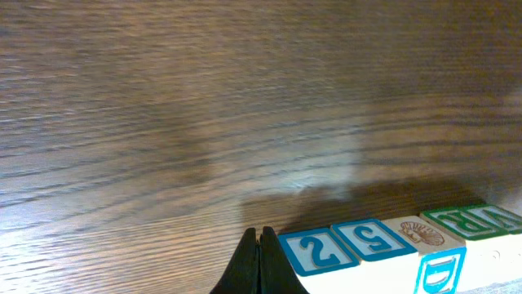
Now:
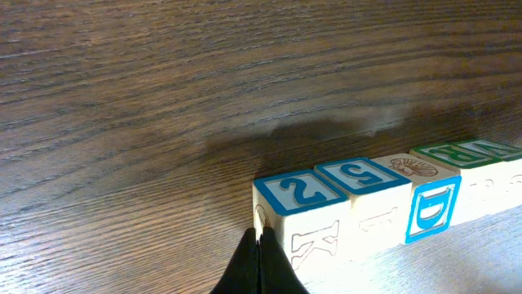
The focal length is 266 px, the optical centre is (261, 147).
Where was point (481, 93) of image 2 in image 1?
[489, 159]
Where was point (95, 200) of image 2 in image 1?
[136, 227]
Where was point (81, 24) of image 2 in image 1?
[149, 88]
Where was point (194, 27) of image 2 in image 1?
[236, 93]
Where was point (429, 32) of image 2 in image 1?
[439, 103]
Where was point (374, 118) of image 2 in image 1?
[384, 176]
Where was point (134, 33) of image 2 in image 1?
[188, 96]
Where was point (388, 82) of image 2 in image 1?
[399, 144]
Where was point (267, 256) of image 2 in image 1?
on the gripper
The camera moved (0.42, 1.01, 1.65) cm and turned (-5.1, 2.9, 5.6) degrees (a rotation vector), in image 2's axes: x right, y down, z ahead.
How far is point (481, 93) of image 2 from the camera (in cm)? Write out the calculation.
Same point in image 1: (489, 159)
Lens distortion: small
With the camera's turn undone = (489, 159) rotated by (5.1, -2.9, -5.6) degrees = (466, 114)
Disparity in y = 114 - 93 = 21 px
Pixels from centre = 114 - 147 = -33 px
Depth = (focal length × move down - pixels from centre × move ahead) / disparity = (266 × 1.01 - (-33) × 1.65) / 21 = (268.66 - (-54.45)) / 21 = 323.11 / 21 = 15.4 cm
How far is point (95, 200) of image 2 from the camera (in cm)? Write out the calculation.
Same point in image 1: (136, 227)
Lens distortion: small
With the camera's turn undone = (136, 227) rotated by (5.1, -2.9, -5.6) degrees = (130, 216)
Disparity in x = 130 - 95 = 35 px
Pixels from centre = 130 - 261 = -131 px
Depth = (focal length × move right - pixels from centre × move ahead) / disparity = (266 × 0.42 - (-131) × 1.65) / 35 = (111.72 - (-216.15)) / 35 = 327.87 / 35 = 9.4 cm
